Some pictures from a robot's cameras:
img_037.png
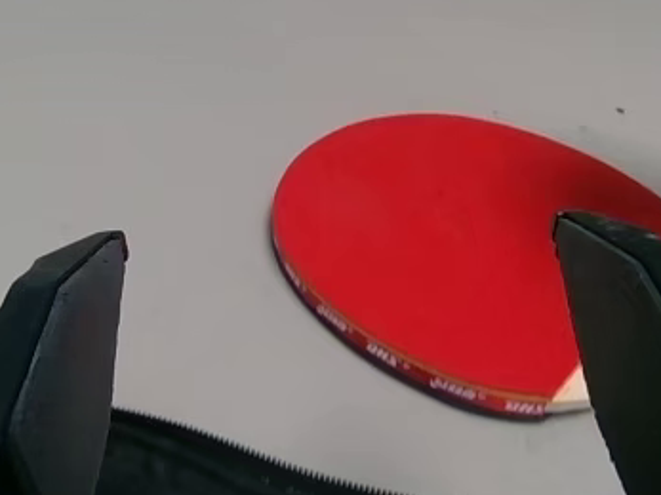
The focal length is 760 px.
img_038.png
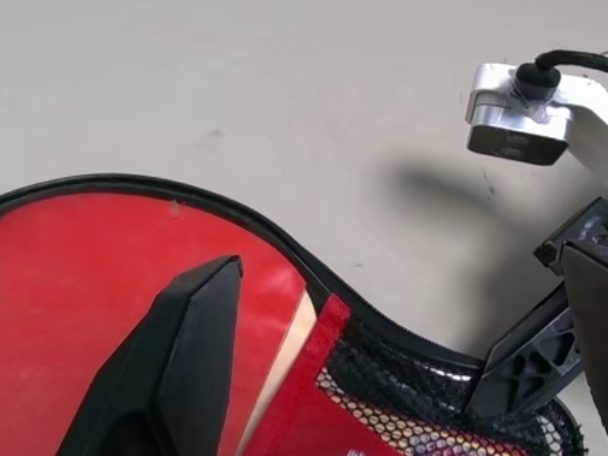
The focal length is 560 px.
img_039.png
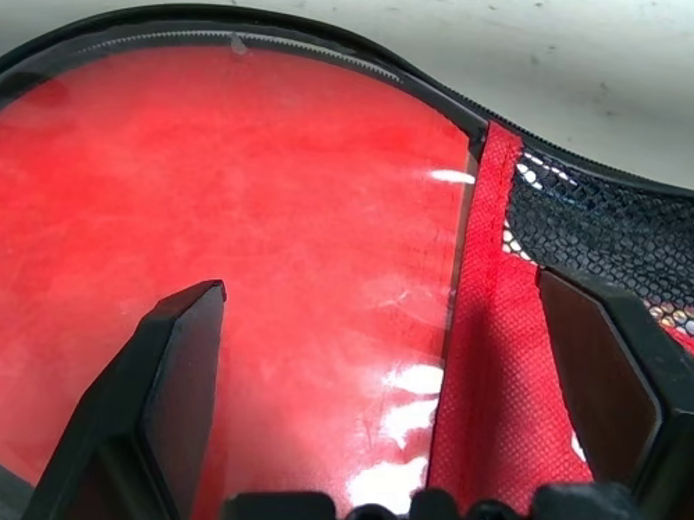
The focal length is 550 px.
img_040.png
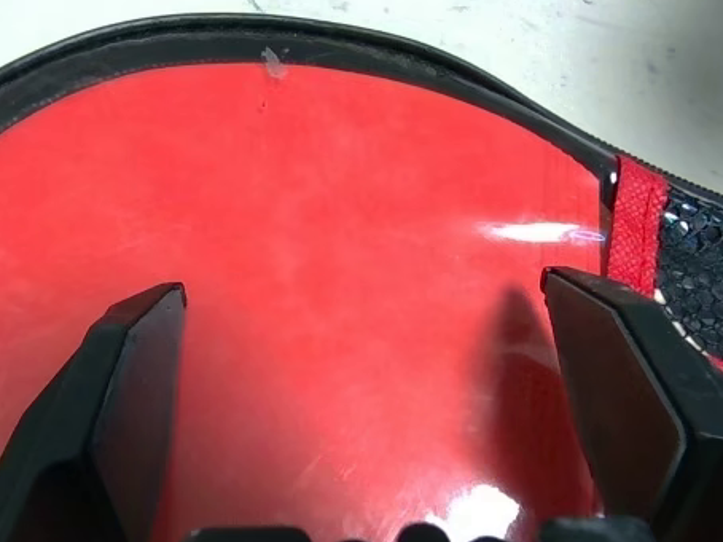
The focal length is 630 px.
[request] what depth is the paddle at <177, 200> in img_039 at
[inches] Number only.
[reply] 4.1
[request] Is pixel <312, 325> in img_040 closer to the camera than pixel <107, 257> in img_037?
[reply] yes
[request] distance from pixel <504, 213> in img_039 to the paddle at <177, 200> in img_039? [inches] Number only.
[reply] 2.5
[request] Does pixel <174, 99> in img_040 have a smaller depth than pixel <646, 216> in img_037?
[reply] yes
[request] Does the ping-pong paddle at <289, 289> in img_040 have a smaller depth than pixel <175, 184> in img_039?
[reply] yes
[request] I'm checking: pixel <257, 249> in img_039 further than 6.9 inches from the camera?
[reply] no
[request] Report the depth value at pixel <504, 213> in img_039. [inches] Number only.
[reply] 4.3
